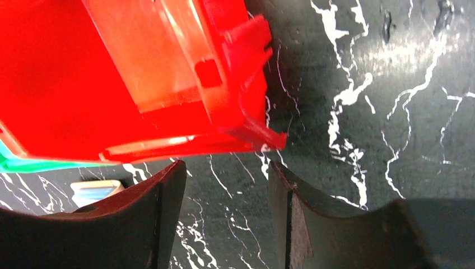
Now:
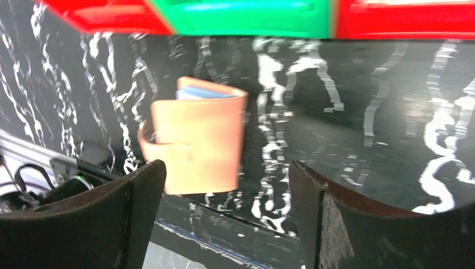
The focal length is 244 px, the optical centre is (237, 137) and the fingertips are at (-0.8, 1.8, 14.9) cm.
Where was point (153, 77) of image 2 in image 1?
[58, 186]
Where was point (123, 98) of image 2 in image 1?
[50, 208]
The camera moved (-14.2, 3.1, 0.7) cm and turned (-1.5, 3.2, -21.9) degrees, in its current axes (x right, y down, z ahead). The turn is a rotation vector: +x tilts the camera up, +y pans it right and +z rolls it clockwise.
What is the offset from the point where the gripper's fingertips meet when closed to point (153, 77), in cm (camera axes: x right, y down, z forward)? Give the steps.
Same point in image 1: (58, 186)
Lens distortion: small
With the camera's turn undone = (58, 186) rotated by (1.5, -3.2, 21.9) degrees = (32, 106)
Parallax in x = 32 − 153 = -121 px
Pixels from centre = 32 − 237 = -205 px
Depth = (focal length × move right − pixels from centre × move ahead) / parallax = (244 × (-14.2) − (-205) × 0.7) / (-121) = (-3464.8 − (-143.5)) / (-121) = -3321.3 / (-121) = 27.4 cm
Right of the camera = (x − centre x) × depth / focal length = (153 − 237) × 27.4 / 244 = -9.4 cm
Down from the camera = (y − centre y) × depth / focal length = (77 − 137) × 27.4 / 244 = -6.7 cm
Offset = (right, down, depth) − fingertips = (-9.4, -6.7, 27.4) − (-0.8, 1.8, 14.9) = (-8.6, -8.5, 12.5) cm
Would closing now pinch that exact spot? no
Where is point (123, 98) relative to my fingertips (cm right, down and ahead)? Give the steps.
Same point in image 1: (50, 208)
Lens distortion: small
With the camera's turn undone = (50, 208) rotated by (1.5, -3.2, 21.9) degrees = (16, 124)
Parallax in x = 16 − 123 = -107 px
Pixels from centre = 16 − 237 = -221 px
Depth = (focal length × move right − pixels from centre × move ahead) / parallax = (244 × (-14.2) − (-221) × 0.7) / (-107) = (-3464.8 − (-154.7)) / (-107) = -3310.1 / (-107) = 30.9 cm
Right of the camera ≈ -14.6 cm
Down from the camera ≈ -4.9 cm
Offset = (right, down, depth) − fingertips = (-14.6, -4.9, 30.9) − (-0.8, 1.8, 14.9) = (-13.8, -6.7, 16.0) cm
Would closing now pinch that exact spot? no
